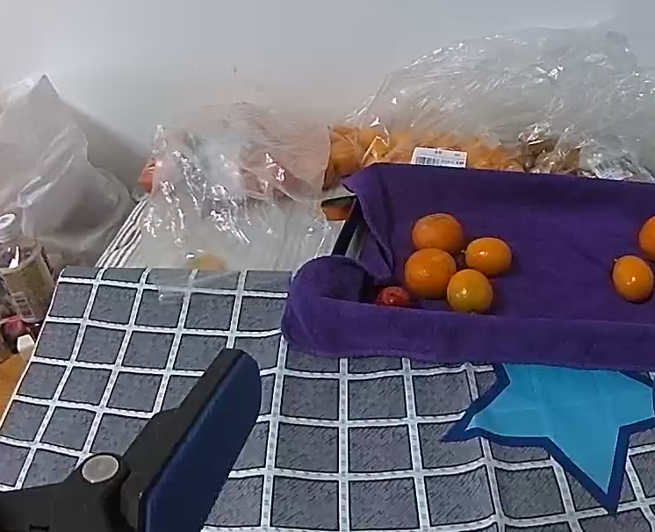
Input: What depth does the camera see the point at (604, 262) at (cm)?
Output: 40.9
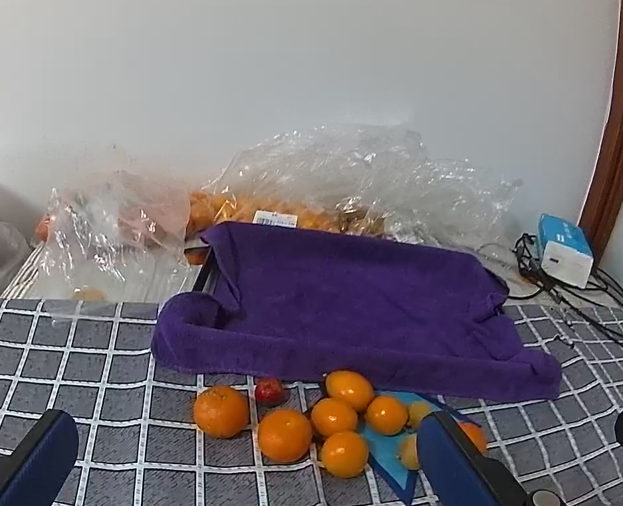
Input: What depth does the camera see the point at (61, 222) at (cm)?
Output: 40.1
